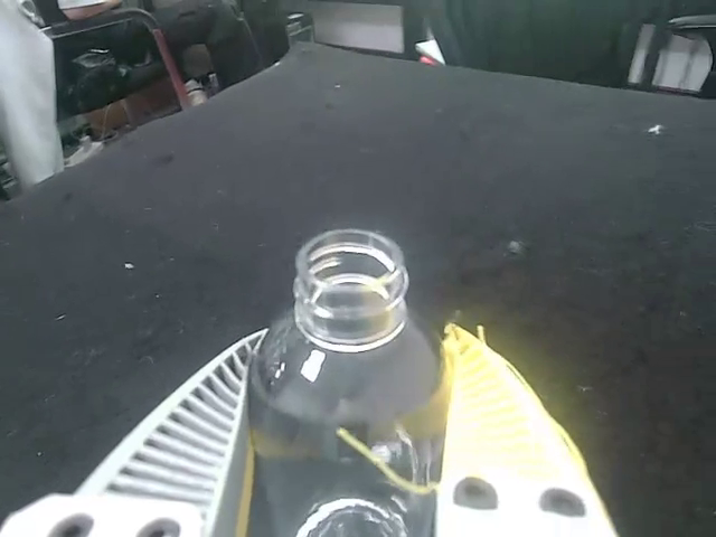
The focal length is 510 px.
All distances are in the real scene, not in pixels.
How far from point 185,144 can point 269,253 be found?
0.623ft

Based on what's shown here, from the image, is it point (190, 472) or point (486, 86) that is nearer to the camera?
point (190, 472)

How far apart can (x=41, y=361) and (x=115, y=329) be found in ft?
0.115

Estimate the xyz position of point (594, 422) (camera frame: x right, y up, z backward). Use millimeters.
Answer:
(93, -60, -191)

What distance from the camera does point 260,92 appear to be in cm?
51.4

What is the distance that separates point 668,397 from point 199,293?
0.217m

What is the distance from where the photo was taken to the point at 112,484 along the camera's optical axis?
0.080 m

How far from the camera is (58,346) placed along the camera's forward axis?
25.0 centimetres

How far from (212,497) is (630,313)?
213 mm

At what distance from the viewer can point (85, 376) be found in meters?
0.233

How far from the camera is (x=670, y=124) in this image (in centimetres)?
36.1

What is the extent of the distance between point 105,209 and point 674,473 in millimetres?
347

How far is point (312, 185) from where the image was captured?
1.138 ft

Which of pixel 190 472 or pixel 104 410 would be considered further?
pixel 104 410

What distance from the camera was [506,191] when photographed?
315mm

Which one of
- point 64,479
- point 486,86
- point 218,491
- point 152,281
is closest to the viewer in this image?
point 218,491

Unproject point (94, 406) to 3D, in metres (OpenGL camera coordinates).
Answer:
(-0.108, -0.061, -0.218)

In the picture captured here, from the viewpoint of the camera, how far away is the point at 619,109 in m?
0.388

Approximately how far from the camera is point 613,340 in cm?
22.1

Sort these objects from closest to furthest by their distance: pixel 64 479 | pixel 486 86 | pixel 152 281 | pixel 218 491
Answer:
1. pixel 218 491
2. pixel 64 479
3. pixel 152 281
4. pixel 486 86

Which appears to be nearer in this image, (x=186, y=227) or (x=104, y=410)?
(x=104, y=410)

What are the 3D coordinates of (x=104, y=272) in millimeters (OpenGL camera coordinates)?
(-139, -5, -294)

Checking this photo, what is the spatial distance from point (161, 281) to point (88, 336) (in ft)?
0.151
